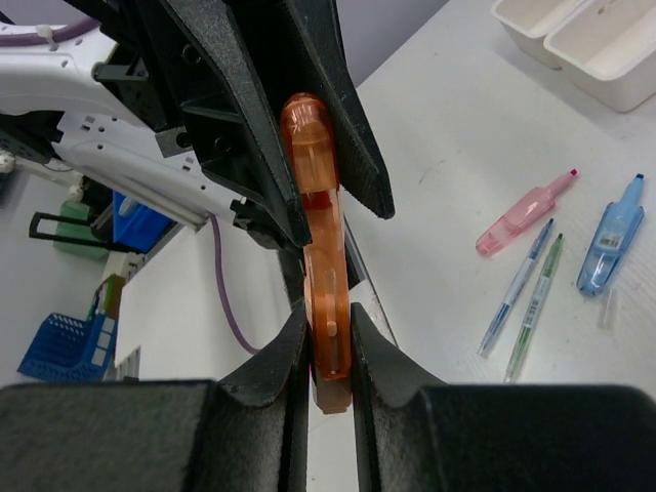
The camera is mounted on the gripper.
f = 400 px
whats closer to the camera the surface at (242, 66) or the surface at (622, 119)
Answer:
surface at (242, 66)
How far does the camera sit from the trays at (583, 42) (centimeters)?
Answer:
40.1
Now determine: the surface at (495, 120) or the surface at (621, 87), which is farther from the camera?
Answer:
surface at (495, 120)
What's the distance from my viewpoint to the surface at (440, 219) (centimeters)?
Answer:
46.2
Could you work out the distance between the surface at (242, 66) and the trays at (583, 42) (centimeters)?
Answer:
44.3
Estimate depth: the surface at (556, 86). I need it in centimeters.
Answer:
43.3
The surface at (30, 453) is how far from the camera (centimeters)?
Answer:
3.0
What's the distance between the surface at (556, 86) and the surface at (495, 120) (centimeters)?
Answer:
6.8
